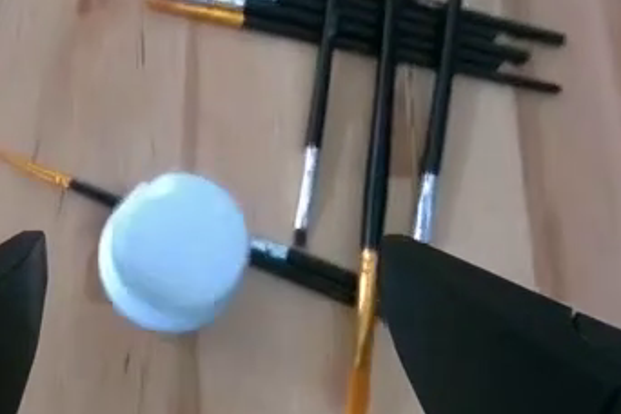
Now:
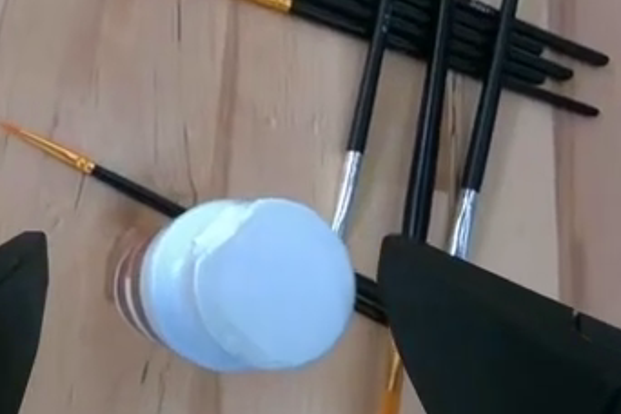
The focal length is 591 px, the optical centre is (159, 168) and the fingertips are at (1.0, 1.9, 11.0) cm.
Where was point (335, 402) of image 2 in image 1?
[309, 380]
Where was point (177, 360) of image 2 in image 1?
[156, 347]
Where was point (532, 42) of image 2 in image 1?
[486, 29]
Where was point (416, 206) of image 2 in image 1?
[373, 191]
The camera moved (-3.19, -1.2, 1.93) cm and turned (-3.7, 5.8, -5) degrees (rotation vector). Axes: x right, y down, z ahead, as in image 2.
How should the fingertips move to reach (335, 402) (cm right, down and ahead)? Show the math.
Same point in image 1: (309, 380)
Lens distortion: small
With the camera's turn undone = (309, 380) rotated by (3.7, -5.8, 5) degrees = (228, 344)
Disparity in x = 228 - 335 = -107 px
Pixels from centre = 228 - 159 = 69 px
Depth = (focal length × move right - pixels from centre × move ahead) / disparity = (591 × (-3.19) - 69 × 1.93) / (-107) = (-1885.29 - 133.17) / (-107) = -2018.46 / (-107) = 18.9 cm
Right of the camera = (x - centre x) × depth / focal length = (335 - 159) × 18.9 / 591 = 5.6 cm
Down from the camera = (y - centre y) × depth / focal length = (402 - 168) × 18.9 / 591 = 7.5 cm
Offset = (right, down, depth) - fingertips = (5.6, 7.5, 18.9) - (1.0, 1.9, 11.0) = (4.6, 5.6, 7.9) cm
Between the fingers? no
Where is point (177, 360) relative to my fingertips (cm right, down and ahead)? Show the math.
Same point in image 1: (156, 347)
Lens distortion: small
With the camera's turn undone = (156, 347) rotated by (3.7, -5.8, 5) degrees = (83, 304)
Disparity in x = 83 - 177 = -94 px
Pixels from centre = 83 - 159 = -76 px
Depth = (focal length × move right - pixels from centre × move ahead) / disparity = (591 × (-3.19) - (-76) × 1.93) / (-94) = (-1885.29 - (-146.68)) / (-94) = -1738.61 / (-94) = 18.5 cm
Right of the camera = (x - centre x) × depth / focal length = (177 - 159) × 18.5 / 591 = 0.6 cm
Down from the camera = (y - centre y) × depth / focal length = (360 - 168) × 18.5 / 591 = 6.0 cm
Offset = (right, down, depth) - fingertips = (0.6, 6.0, 18.5) - (1.0, 1.9, 11.0) = (-0.4, 4.1, 7.5) cm
Between the fingers? no
